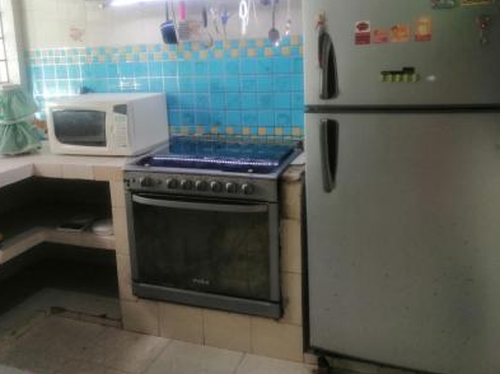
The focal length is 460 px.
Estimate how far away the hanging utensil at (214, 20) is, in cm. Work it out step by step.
Opposite edges: (212, 6), (217, 36)
Actual size ≈ 17.2 cm
Size in the image = √((217 − 212)² + (36 − 6)²) = 30 px
Distance = focal length × actual size / size in the image = 460 × 17.2 / 30 = 263.7 cm
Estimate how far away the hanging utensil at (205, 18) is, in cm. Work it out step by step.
Opposite edges: (204, 6), (205, 27)
Actual size ≈ 12.2 cm
Size in the image = √((205 − 204)² + (27 − 6)²) = 21 px
Distance = focal length × actual size / size in the image = 460 × 12.2 / 21 = 267.2 cm
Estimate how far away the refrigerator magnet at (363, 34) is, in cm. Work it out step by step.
Opposite edges: (362, 21), (362, 45)
Actual size ≈ 9.1 cm
Size in the image = 45 − 21 = 24 px
Distance = focal length × actual size / size in the image = 460 × 9.1 / 24 = 174.4 cm
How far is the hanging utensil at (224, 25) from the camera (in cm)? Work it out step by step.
Opposite edges: (228, 9), (223, 39)
Actual size ≈ 17.0 cm
Size in the image = √((228 − 223)² + (39 − 9)²) = 30 px
Distance = focal length × actual size / size in the image = 460 × 17.0 / 30 = 260.7 cm
